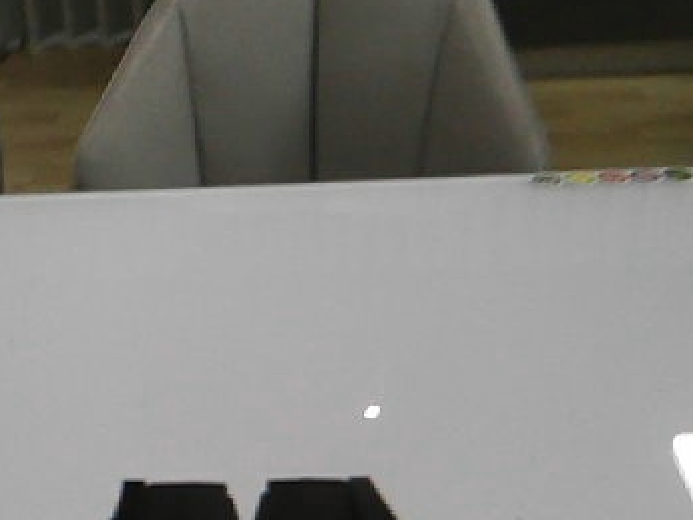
Between the spot at pixel (209, 516) and the spot at pixel (306, 15), which is further from where the shot was taken? spot at pixel (306, 15)
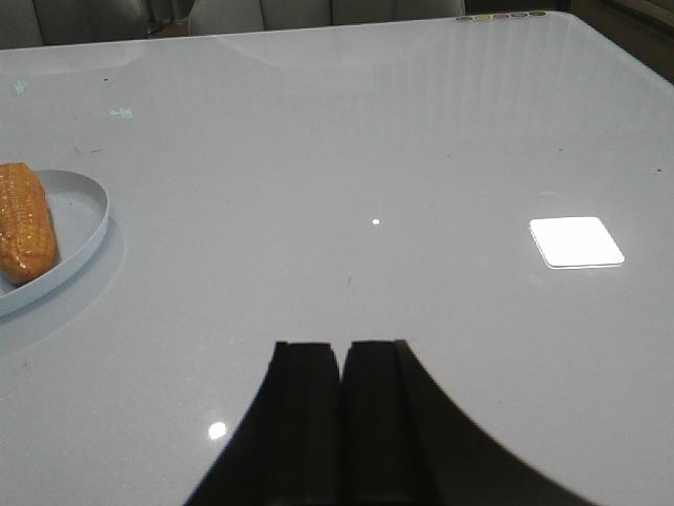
Between the spot at pixel (200, 71) and the spot at pixel (138, 327), which is further from where the shot was taken? spot at pixel (200, 71)
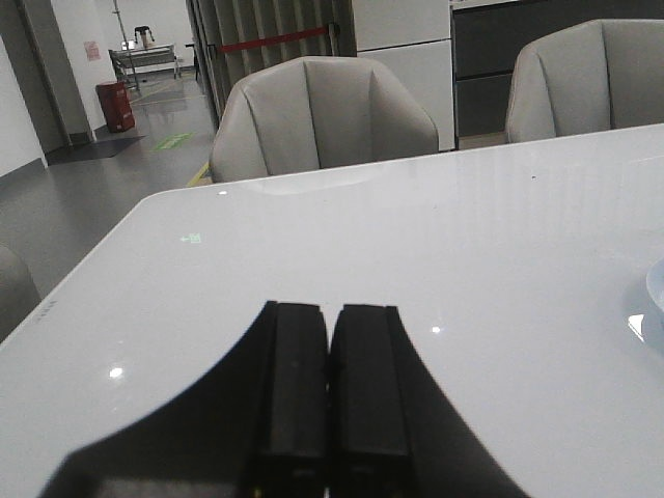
Between the spot at pixel (253, 348) and the spot at pixel (12, 268), which is further from where the shot was taken? spot at pixel (12, 268)
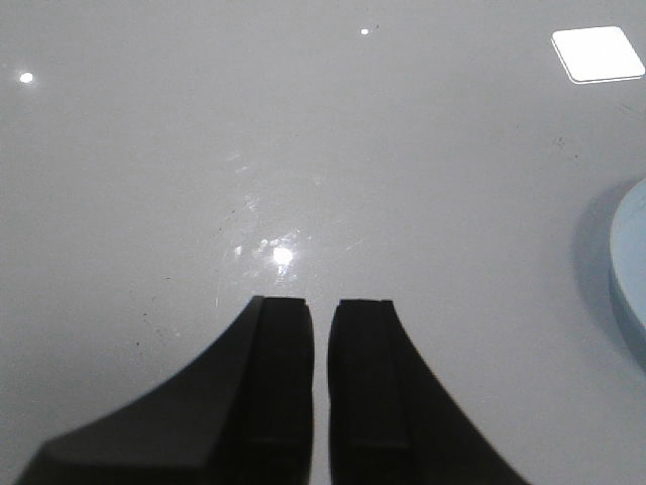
Between the spot at pixel (40, 320) and the spot at pixel (1, 89), which is further from where the shot was taken? spot at pixel (1, 89)
